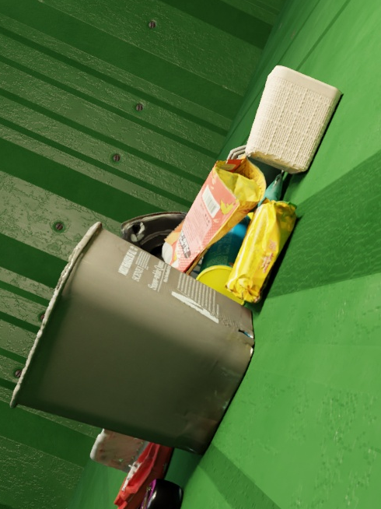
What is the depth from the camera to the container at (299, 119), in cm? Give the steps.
Edges: (308, 76), (271, 166)
Real size parallel to the image plane ~ 12.7 cm
Size in the image = sqrt((308 - 271)**2 + (166 - 76)**2) = 97 px
Focal length ~ 710 px
Distance = focal length * real size / size in the image = 710 * 12.7 / 97 = 93.0 cm
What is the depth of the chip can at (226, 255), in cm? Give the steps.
Edges: (246, 217), (241, 304)
Real size parallel to the image plane ~ 12.5 cm
Size in the image = sqrt((246 - 241)**2 + (304 - 217)**2) = 87 px
Distance = focal length * real size / size in the image = 710 * 12.5 / 87 = 102.0 cm
